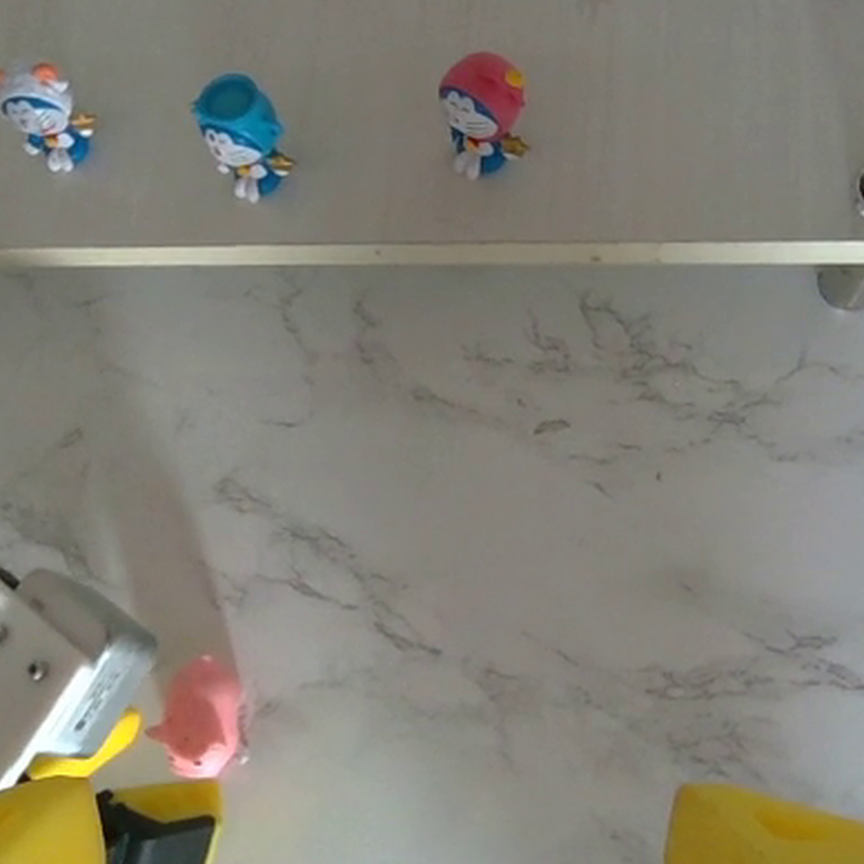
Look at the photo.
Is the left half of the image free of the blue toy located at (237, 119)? no
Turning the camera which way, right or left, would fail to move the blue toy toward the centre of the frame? right
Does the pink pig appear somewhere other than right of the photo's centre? yes
